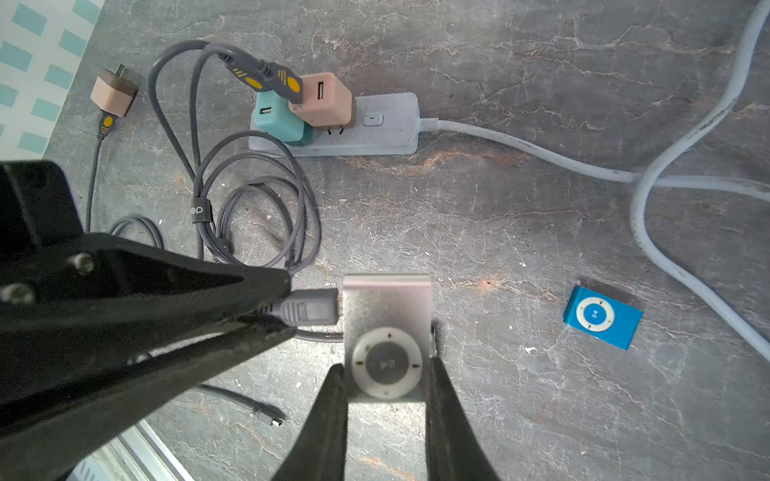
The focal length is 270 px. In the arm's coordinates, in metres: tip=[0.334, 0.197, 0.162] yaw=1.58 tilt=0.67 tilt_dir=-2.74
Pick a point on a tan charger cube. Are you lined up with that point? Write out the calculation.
Tan charger cube: at (327, 107)
Spot straight below the gripper: (381, 386)
Offset right in the picture ≈ -0.065 m
Offset up in the picture ≈ 0.154 m
Picture right, in the arm's axes = (cos(yaw), sin(yaw)) = (cos(1.58), sin(1.58)) = (-0.009, 1.000)
Picture up, in the arm's axes = (-sin(yaw), cos(yaw)) = (-1.000, -0.009)
Move = offset right × picture right + offset up × picture up = -0.065 × (-0.009, 1.000) + 0.154 × (-1.000, -0.009) = (-0.153, -0.066) m
Target = tip + move = (0.334, 0.197) + (-0.153, -0.066) = (0.181, 0.131) m
Length of the move = √((-0.153)² + (-0.066)²) = 0.167 m
Lined up (within 0.02 m)? 0.167 ≥ 0.02, so no
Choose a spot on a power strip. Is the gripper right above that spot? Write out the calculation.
Power strip: at (383, 132)
Spot straight below the gripper: (381, 386)
Offset right in the picture ≈ -0.033 m
Offset up in the picture ≈ 0.151 m
Picture right, in the arm's axes = (cos(yaw), sin(yaw)) = (cos(1.58), sin(1.58)) = (-0.009, 1.000)
Picture up, in the arm's axes = (-sin(yaw), cos(yaw)) = (-1.000, -0.009)
Move = offset right × picture right + offset up × picture up = -0.033 × (-0.009, 1.000) + 0.151 × (-1.000, -0.009) = (-0.151, -0.034) m
Target = tip + move = (0.334, 0.197) + (-0.151, -0.034) = (0.183, 0.163) m
Length of the move = √((-0.151)² + (-0.034)²) = 0.155 m
Lined up (within 0.02 m)? 0.155 ≥ 0.02, so no
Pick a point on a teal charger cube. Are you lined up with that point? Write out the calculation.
Teal charger cube: at (274, 117)
Spot straight below the gripper: (381, 386)
Offset right in the picture ≈ -0.110 m
Offset up in the picture ≈ 0.151 m
Picture right, in the arm's axes = (cos(yaw), sin(yaw)) = (cos(1.58), sin(1.58)) = (-0.009, 1.000)
Picture up, in the arm's axes = (-sin(yaw), cos(yaw)) = (-1.000, -0.009)
Move = offset right × picture right + offset up × picture up = -0.110 × (-0.009, 1.000) + 0.151 × (-1.000, -0.009) = (-0.150, -0.111) m
Target = tip + move = (0.334, 0.197) + (-0.150, -0.111) = (0.184, 0.086) m
Length of the move = √((-0.150)² + (-0.111)²) = 0.187 m
Lined up (within 0.02 m)? 0.187 ≥ 0.02, so no
